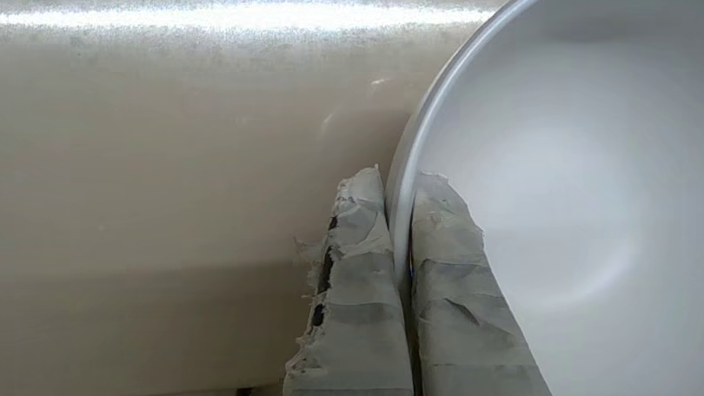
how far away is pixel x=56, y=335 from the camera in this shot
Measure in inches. ~7.7in
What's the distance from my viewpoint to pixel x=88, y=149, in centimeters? ~19.3cm
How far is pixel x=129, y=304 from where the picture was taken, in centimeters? ~19.9cm
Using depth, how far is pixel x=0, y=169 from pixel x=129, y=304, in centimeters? ~6.2cm
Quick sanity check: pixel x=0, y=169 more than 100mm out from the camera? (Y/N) Y
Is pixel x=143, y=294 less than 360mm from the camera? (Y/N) Y
